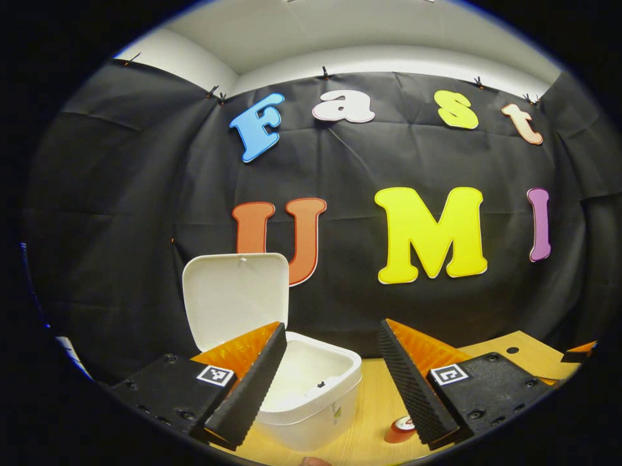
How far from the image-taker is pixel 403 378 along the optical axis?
0.07m

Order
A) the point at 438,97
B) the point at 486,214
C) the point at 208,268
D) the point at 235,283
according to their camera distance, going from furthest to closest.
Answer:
the point at 438,97 → the point at 486,214 → the point at 235,283 → the point at 208,268

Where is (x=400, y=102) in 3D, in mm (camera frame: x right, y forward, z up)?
(309, 573, 560)

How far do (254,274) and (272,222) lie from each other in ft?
1.05

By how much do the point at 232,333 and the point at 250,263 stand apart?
0.440 ft

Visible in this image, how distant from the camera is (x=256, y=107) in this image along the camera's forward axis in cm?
70.0

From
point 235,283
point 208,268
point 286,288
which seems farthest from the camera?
point 286,288

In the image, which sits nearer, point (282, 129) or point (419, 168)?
point (419, 168)

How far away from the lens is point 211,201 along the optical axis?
65.9cm

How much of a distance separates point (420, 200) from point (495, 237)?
28.8 cm

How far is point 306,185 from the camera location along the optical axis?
605 mm

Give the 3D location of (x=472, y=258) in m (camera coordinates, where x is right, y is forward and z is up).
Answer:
(0.454, 0.452, -0.082)

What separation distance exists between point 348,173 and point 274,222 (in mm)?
271

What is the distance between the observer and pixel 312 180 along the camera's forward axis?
1.975 ft

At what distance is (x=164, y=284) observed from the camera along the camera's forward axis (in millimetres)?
578

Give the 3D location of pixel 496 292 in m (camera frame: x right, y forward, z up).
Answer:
(0.555, 0.413, -0.209)

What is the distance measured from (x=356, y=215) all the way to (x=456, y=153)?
0.42 metres

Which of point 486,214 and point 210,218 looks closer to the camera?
point 486,214

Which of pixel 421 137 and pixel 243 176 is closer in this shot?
pixel 421 137

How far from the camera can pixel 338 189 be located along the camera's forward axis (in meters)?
0.58

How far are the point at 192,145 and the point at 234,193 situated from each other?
37.0cm

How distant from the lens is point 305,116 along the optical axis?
64.9cm

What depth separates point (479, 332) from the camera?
0.42 m
